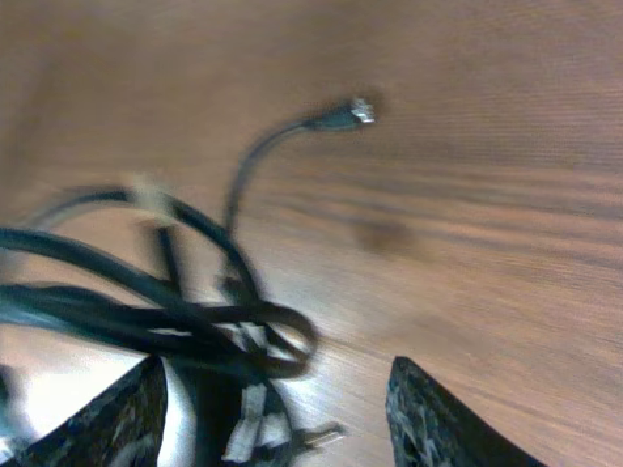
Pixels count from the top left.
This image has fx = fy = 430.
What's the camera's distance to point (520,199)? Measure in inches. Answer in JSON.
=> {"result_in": 7.9}
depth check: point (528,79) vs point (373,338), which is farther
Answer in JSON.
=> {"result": "point (373,338)"}
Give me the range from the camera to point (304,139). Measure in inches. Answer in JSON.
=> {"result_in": 10.8}
